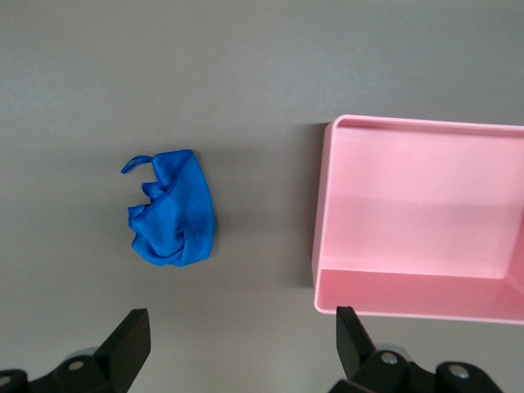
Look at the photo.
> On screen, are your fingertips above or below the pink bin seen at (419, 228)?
Below.
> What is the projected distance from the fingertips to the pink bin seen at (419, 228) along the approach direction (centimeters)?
30.0 centimeters.
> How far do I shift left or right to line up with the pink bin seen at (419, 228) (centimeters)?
Right 24.4 centimeters.
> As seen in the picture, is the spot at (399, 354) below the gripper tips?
Yes.
